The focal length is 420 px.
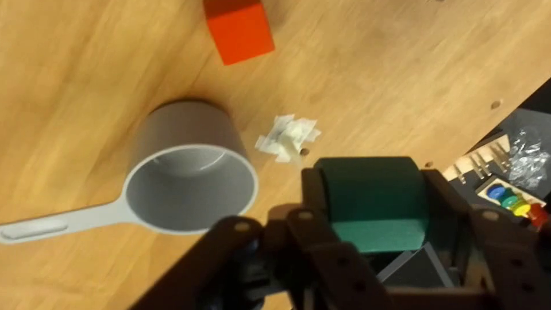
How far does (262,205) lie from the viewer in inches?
15.50

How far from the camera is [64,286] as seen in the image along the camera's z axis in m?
0.417

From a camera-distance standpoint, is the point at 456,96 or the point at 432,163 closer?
the point at 456,96

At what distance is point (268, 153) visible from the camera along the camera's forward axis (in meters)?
0.349

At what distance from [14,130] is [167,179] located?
0.105 m

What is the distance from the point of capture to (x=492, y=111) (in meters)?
0.368

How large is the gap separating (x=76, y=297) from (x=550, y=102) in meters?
0.865

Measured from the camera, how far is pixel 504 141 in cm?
76.3

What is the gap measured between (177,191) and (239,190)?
5.0cm

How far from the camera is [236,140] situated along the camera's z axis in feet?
0.931

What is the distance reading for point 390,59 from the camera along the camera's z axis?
309 mm

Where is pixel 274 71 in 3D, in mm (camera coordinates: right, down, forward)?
(0, -59, 297)

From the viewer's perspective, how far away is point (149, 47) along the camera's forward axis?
0.267m

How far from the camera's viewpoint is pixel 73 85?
0.902 ft

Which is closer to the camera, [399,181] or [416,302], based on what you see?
[416,302]

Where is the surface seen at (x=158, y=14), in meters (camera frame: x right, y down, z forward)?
(-0.070, -0.084, 0.254)

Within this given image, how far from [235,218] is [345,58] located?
20.9 cm

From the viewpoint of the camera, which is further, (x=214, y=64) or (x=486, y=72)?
(x=486, y=72)

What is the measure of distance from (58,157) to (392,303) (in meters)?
0.293

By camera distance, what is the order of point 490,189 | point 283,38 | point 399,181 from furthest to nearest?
point 490,189 → point 283,38 → point 399,181

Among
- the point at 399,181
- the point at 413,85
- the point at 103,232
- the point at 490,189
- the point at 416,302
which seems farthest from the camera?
the point at 490,189

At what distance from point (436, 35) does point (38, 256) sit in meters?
0.378

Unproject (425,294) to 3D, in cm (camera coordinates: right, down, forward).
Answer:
(3.4, 3.1, 9.4)
